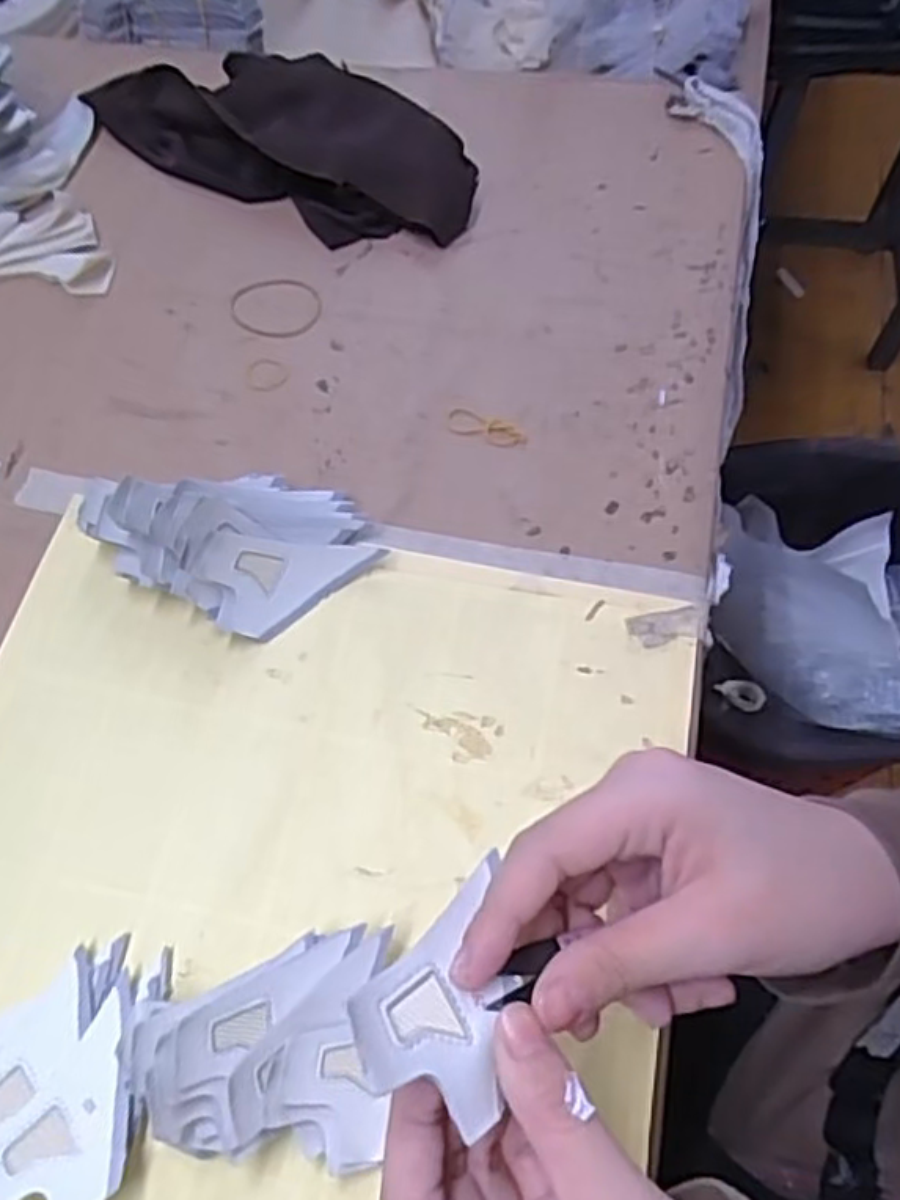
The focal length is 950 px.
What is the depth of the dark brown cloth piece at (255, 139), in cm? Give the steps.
Edge pixels: (120, 75), (465, 231)
Real span: about 23.7 cm
Apparent span = sqrt((465 - 120)^2 + (231 - 75)^2) = 379 px
Depth = focal length * real span / apparent span = 950 * 23.7 / 379 = 59.4 cm
